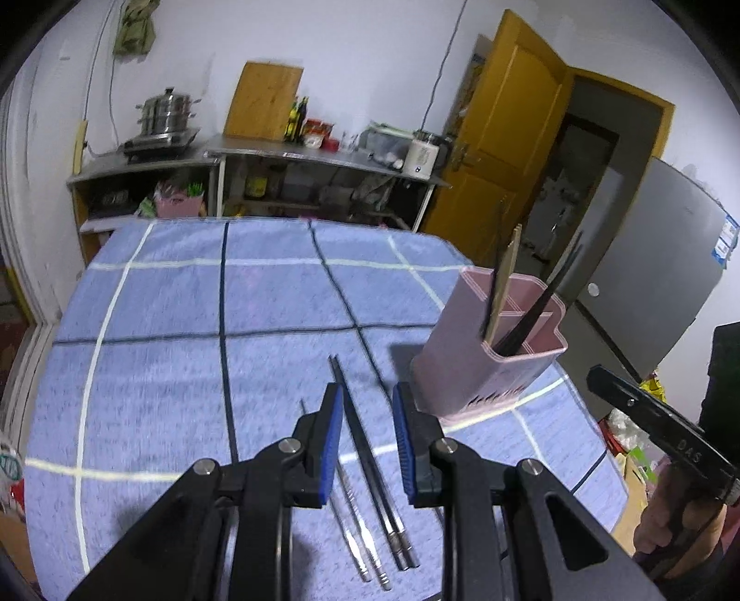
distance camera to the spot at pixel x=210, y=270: 0.364 m
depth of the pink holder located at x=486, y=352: 0.229 m
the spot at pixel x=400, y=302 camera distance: 0.431 m
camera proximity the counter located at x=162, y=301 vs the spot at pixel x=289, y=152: the counter located at x=162, y=301
